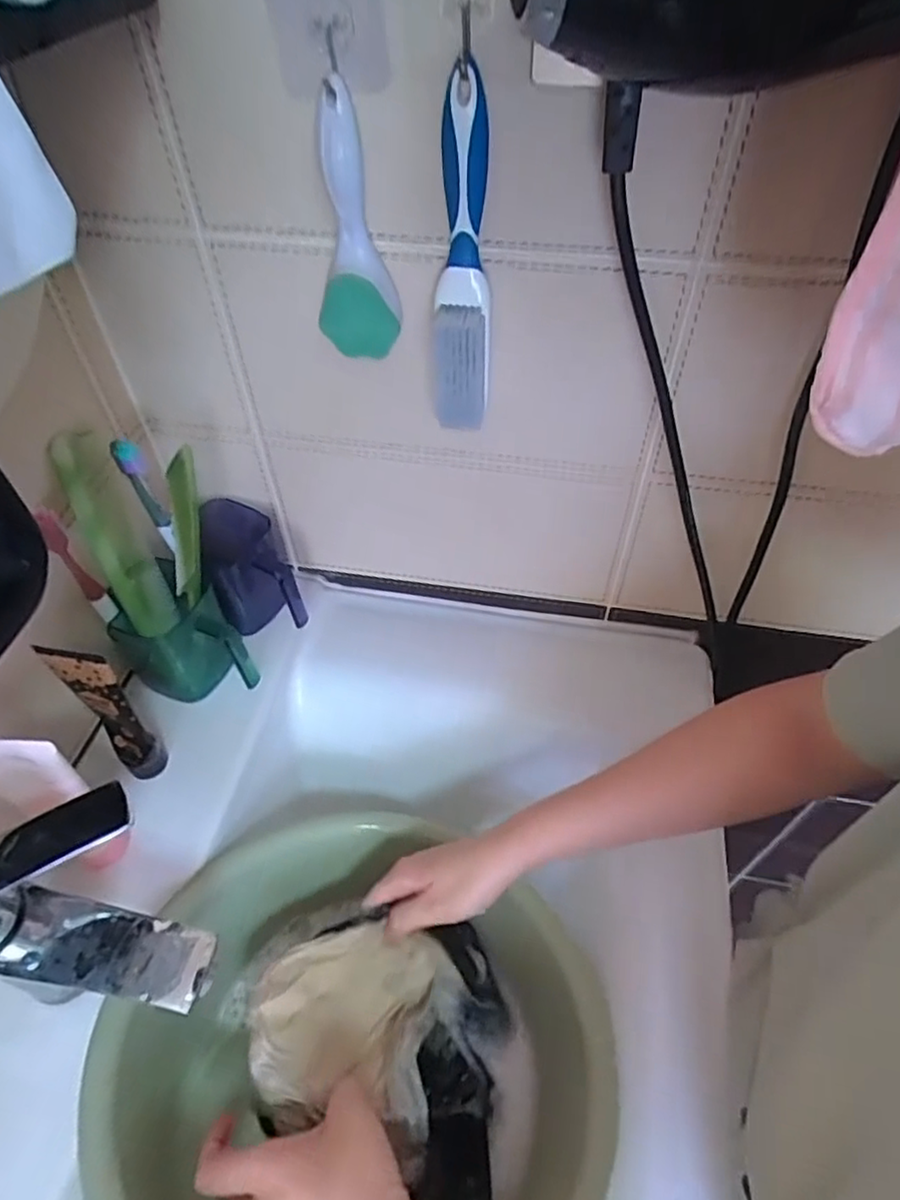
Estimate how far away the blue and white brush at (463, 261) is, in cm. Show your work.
Opposite edges: (460, 59), (458, 428)
Actual size across the view ≈ 21.1 cm
Apparent size = √((460 − 458)² + (428 − 59)²) = 369 px
Focal length ≈ 650 px
Distance = focal length × actual size / apparent size = 650 × 21.1 / 369 = 37.2 cm
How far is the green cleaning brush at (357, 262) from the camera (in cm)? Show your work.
Opposite edges: (339, 72), (342, 353)
Actual size across the view ≈ 16.1 cm
Apparent size = √((342 − 339)² + (353 − 72)²) = 281 px
Distance = focal length × actual size / apparent size = 650 × 16.1 / 281 = 37.2 cm
